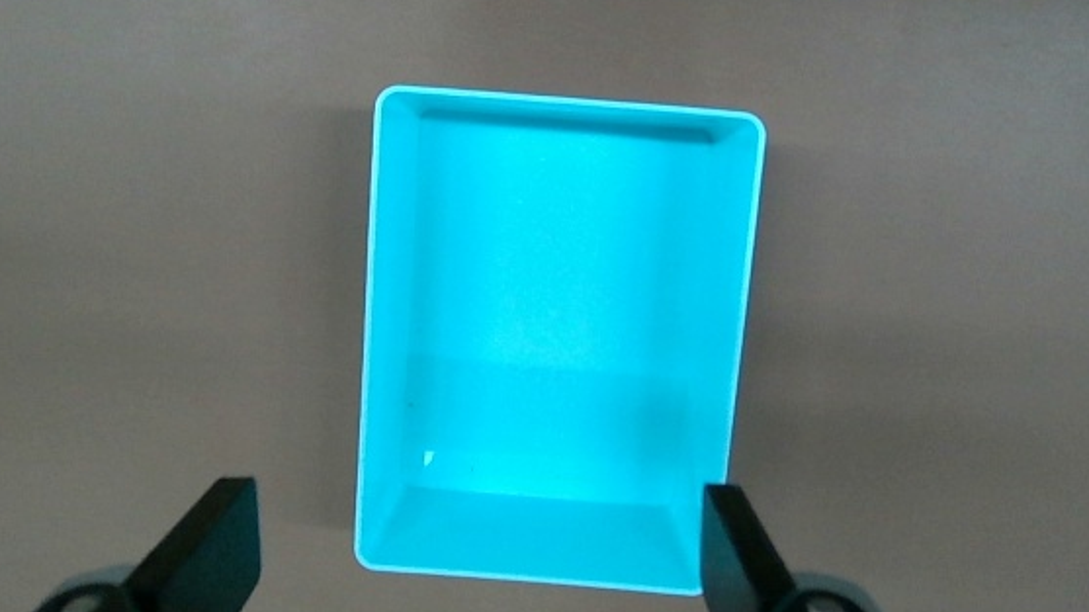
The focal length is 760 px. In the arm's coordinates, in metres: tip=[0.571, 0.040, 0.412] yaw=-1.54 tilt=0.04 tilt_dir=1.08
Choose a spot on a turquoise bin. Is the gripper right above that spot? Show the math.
Turquoise bin: pixel (560, 251)
Going straight down, the gripper lands at: (536, 249)
Offset right in the image ≈ 0.018 m
Offset up in the image ≈ -0.001 m
Image right, in the arm's axes = (cos(yaw), sin(yaw)) = (cos(-1.54), sin(-1.54)) = (0.031, -1.000)
Image up, in the arm's axes = (-sin(yaw), cos(yaw)) = (1.000, 0.031)
Move = offset right · image right + offset up · image up = 0.018 · (0.031, -1.000) + (-0.001) · (1.000, 0.031) = (0.000, -0.018) m
Goal = tip + move = (0.571, 0.040) + (0.000, -0.018) = (0.571, 0.022) m
Distance to move = √(0.000² + (-0.018)²) = 0.018 m
Lined up (within 0.02 m)? 0.018 < 0.02, so yes
